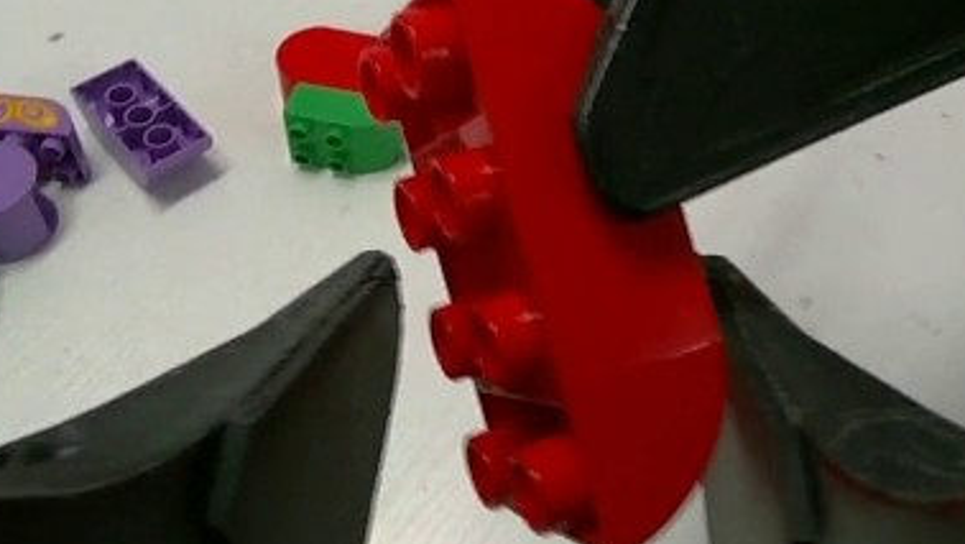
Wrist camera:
If a robot misplaced the green brick @ (335, 139) onto the purple brick @ (131, 113)'s location, which direction in the image fixes it, right or left?
=> Right
Moving the purple brick @ (131, 113) which way, right or left, would make it less off-centre in the picture?
=> Right
